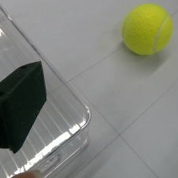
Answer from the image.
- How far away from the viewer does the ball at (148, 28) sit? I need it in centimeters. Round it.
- 20 centimeters
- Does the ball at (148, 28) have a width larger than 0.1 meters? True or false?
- false
